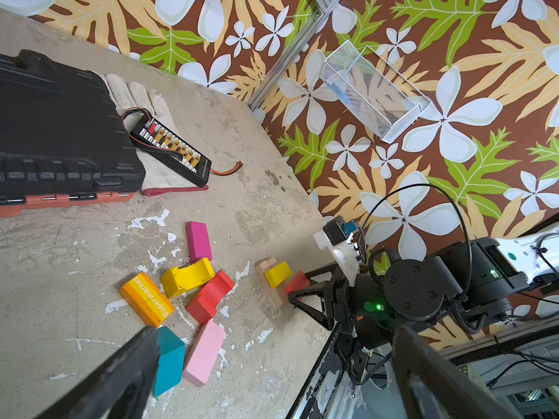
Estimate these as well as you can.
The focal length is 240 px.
- Euclidean distance, fingertips → the pink brick @ (200, 362)?
1) 450 mm
2) 114 mm
3) 227 mm
- 3
- Is the orange block @ (141, 293) less than 300 mm from the gripper's fingertips?
1) Yes
2) No
- 1
